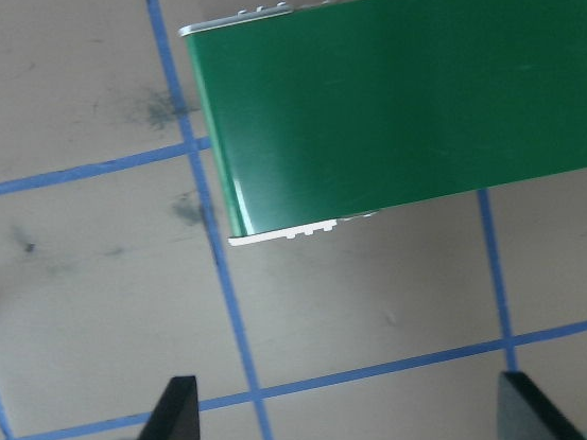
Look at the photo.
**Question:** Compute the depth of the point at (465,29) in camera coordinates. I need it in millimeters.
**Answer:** The point at (465,29) sits about 340 mm away.

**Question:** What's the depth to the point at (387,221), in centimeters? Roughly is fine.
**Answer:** Depth: 44 cm.

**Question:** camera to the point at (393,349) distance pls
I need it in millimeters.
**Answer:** Its depth is about 458 mm.

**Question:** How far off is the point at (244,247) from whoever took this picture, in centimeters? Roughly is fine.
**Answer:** It's roughly 44 cm from the lens.

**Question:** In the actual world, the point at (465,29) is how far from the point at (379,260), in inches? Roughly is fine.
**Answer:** They're about 8 in apart.

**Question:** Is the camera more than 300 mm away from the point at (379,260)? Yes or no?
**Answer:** yes

